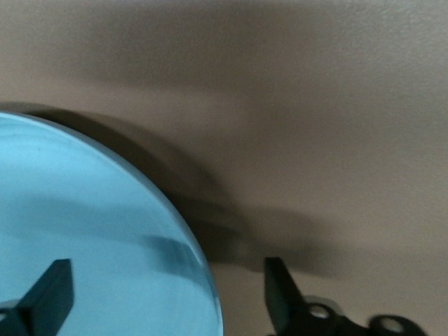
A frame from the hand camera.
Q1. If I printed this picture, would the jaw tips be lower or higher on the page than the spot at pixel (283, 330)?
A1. Higher

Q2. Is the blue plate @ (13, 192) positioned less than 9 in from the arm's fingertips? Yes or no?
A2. Yes

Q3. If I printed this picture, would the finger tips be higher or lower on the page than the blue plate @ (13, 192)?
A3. Lower

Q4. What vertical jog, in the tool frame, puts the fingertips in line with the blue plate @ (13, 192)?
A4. Up by 1.1 in

